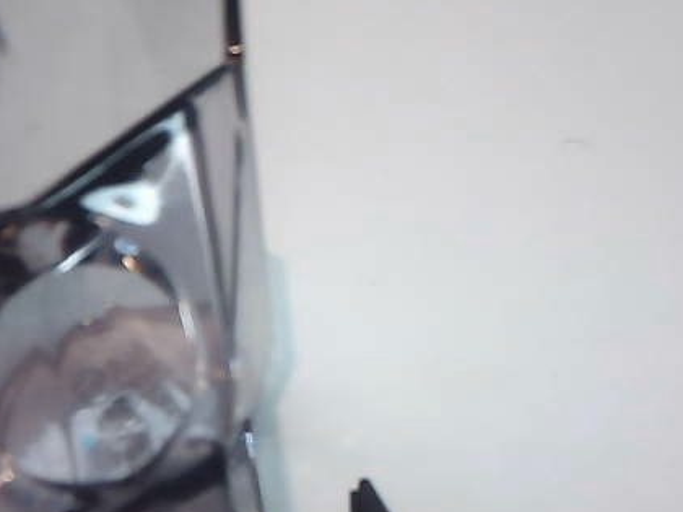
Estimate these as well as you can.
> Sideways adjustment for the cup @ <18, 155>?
left: 88 millimeters
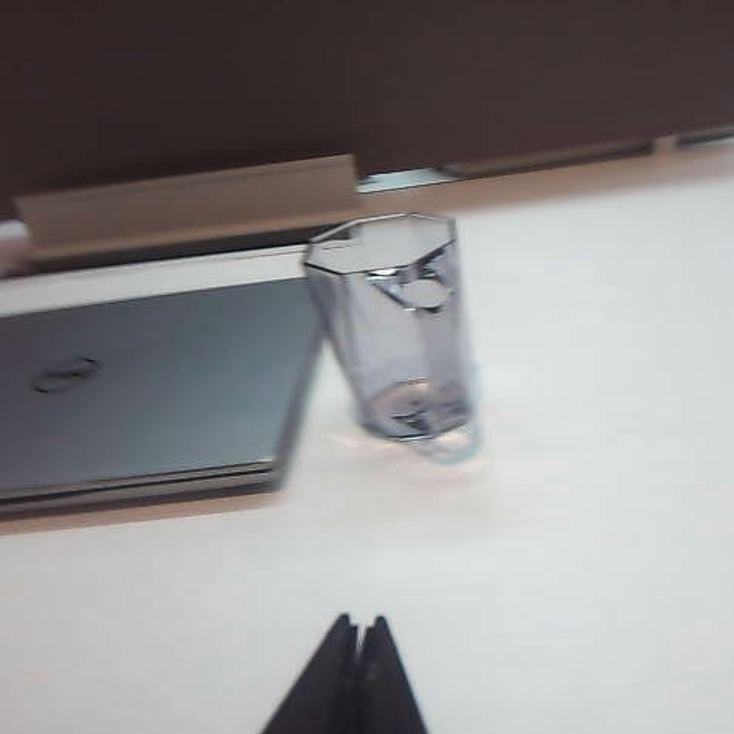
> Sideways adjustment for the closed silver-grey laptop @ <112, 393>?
left: 191 millimeters
